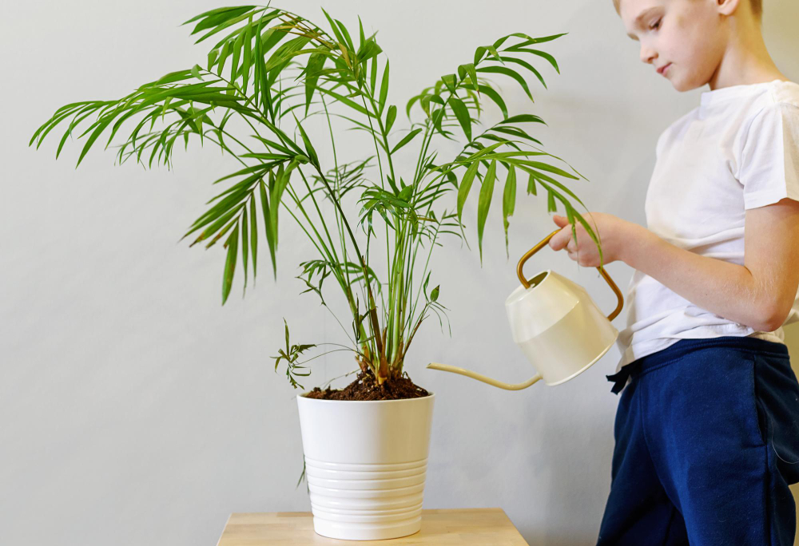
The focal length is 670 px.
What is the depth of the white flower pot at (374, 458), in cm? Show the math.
Endpoints: (365, 400), (365, 541)
True span ≈ 18.6 cm
Span in pixels = 541 - 400 = 141 px
Distance = focal length * true span / span in pixels = 670 * 18.6 / 141 = 88.4 cm
